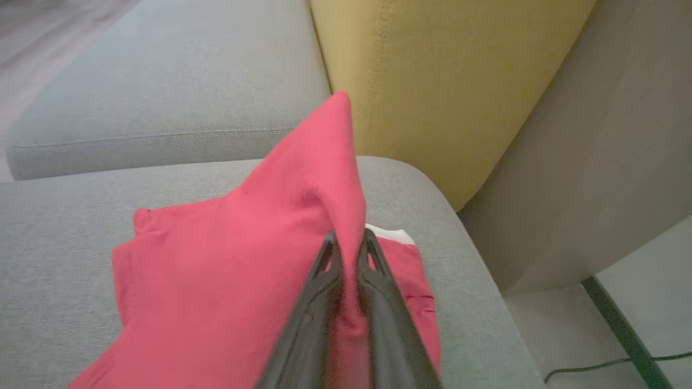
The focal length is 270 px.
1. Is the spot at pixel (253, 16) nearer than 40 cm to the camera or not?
No.
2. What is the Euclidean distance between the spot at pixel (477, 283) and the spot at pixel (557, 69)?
About 34.4 cm.
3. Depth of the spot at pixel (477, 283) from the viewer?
About 25.7 cm.
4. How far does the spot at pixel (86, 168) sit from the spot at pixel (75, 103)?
About 13.4 cm.
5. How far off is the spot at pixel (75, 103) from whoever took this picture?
About 42.4 cm.
